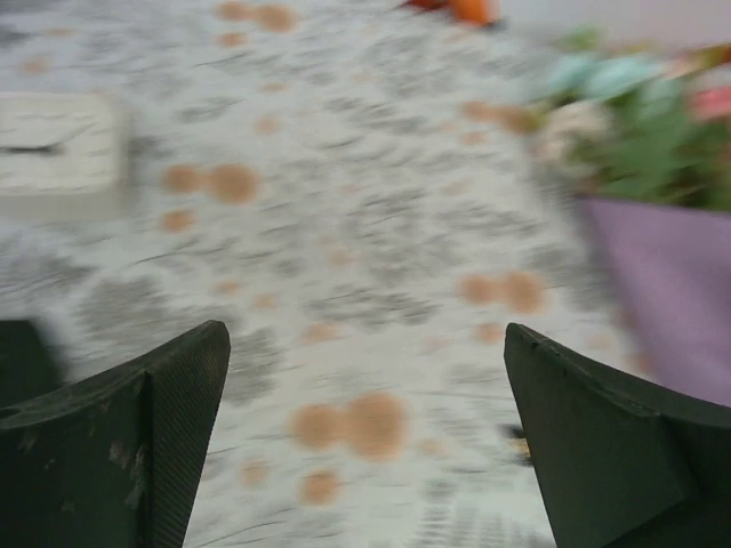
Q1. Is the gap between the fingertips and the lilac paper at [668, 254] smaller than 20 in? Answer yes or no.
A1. yes

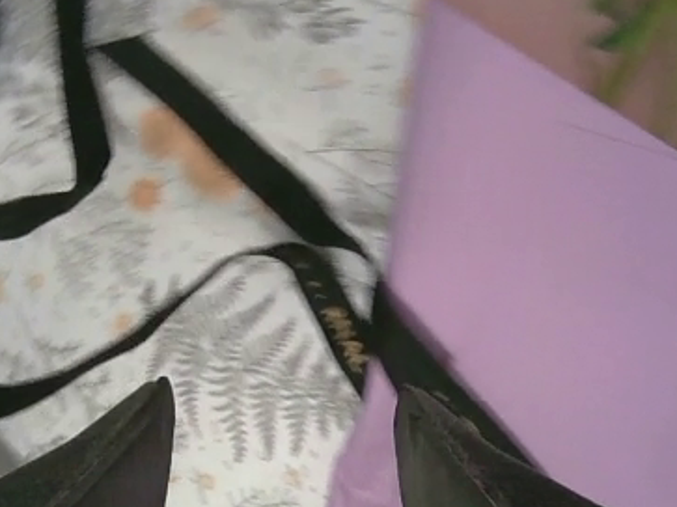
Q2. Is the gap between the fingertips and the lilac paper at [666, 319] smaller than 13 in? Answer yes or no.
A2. yes

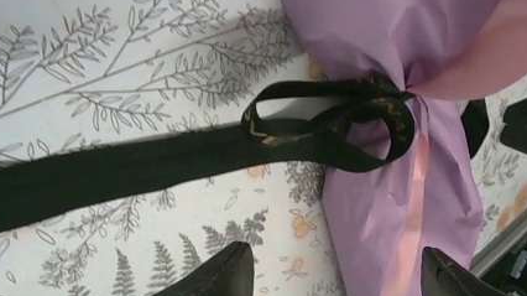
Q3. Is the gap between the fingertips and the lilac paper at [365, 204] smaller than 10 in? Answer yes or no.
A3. yes

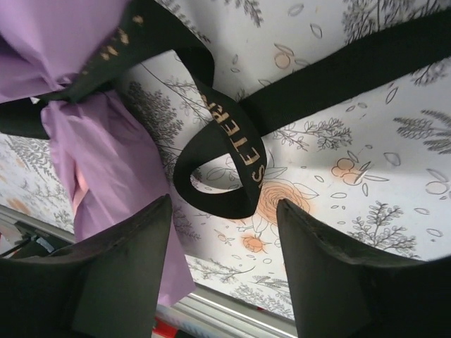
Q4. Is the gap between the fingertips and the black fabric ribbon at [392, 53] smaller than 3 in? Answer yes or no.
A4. no

